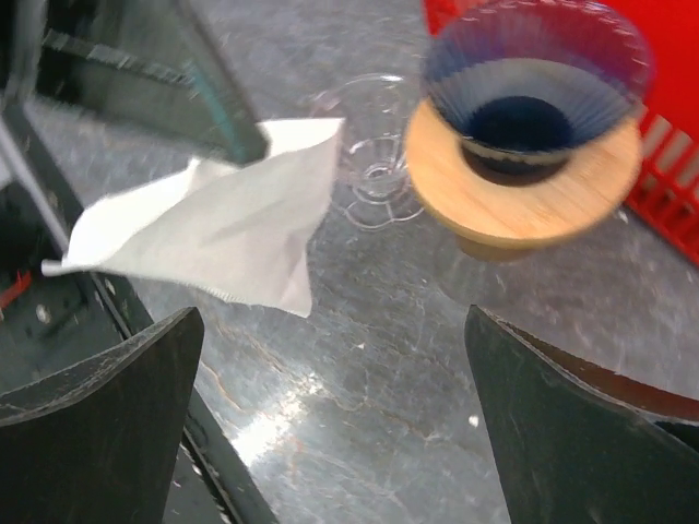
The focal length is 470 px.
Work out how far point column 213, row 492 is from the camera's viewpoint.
34.2 centimeters

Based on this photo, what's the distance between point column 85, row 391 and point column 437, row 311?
31.3 centimeters

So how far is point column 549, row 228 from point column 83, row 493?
21.7 centimeters

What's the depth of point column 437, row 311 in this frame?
37.2 centimeters

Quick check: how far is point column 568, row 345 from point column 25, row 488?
35.0 centimeters

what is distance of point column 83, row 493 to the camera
7.8 centimeters

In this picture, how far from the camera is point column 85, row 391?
8.2 centimeters

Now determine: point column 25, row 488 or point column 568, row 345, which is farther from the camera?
point column 568, row 345

